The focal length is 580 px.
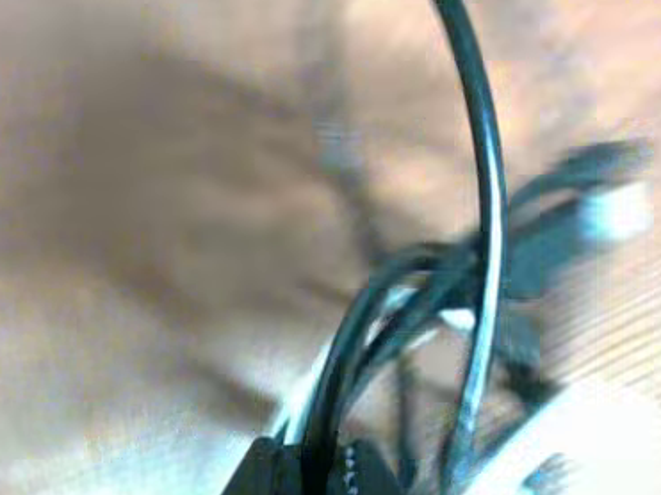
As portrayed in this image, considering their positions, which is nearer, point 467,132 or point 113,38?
point 113,38

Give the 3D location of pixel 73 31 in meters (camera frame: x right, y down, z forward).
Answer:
(-0.091, -0.076, 0.203)

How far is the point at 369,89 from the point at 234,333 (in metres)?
0.106

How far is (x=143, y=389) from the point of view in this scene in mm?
191

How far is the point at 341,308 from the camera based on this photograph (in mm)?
211

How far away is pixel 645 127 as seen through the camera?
0.254m

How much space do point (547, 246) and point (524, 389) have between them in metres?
0.057

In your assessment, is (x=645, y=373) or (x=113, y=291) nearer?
(x=113, y=291)

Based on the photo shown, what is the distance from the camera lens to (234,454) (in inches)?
7.65

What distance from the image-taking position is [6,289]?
0.186 meters

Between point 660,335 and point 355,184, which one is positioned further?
point 660,335

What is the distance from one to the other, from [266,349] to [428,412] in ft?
0.208

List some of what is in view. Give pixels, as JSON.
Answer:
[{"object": "black cable", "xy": [490, 214]}, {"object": "white cord", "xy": [579, 437]}]

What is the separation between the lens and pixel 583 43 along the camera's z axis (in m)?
0.253

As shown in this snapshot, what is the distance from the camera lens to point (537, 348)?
0.742 feet

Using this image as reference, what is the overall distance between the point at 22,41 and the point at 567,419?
0.243 m

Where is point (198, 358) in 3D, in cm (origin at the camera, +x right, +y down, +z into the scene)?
(-4.5, 3.8, 19.7)

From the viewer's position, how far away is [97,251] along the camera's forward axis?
0.194 m
